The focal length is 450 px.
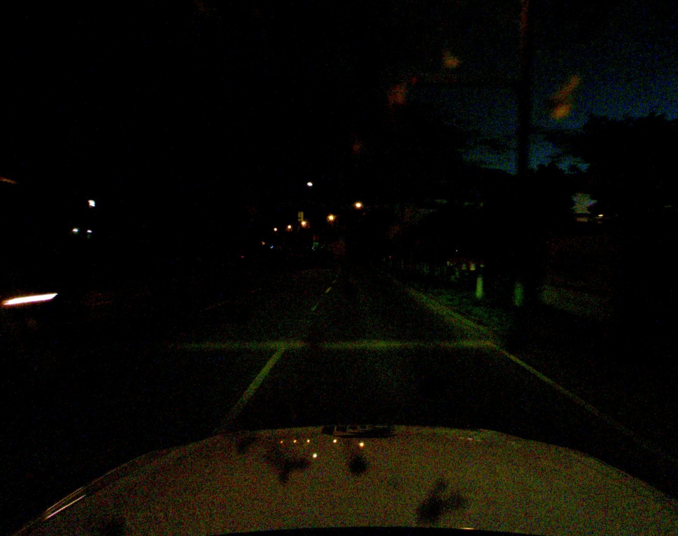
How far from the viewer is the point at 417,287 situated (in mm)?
18973

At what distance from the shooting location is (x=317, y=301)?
48.0 feet

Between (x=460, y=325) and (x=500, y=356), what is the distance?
9.63ft

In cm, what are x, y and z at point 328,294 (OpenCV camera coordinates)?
(-35, 100, 1742)

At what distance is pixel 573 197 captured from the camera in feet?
129

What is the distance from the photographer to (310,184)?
1634 inches

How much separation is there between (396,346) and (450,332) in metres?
1.81

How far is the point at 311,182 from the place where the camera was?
41214mm

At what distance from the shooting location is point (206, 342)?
7.93 metres

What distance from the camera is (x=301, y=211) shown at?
50.3 meters

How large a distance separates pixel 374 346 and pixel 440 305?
19.9 ft

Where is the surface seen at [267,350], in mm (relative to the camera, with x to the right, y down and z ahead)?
(-1110, 1283, 7154)

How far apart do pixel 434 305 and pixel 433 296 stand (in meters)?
1.91

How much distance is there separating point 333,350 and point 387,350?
0.87 m

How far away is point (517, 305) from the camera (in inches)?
444

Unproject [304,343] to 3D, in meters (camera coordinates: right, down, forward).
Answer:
(-0.57, 1.29, 7.87)

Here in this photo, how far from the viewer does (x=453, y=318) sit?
10.6 m
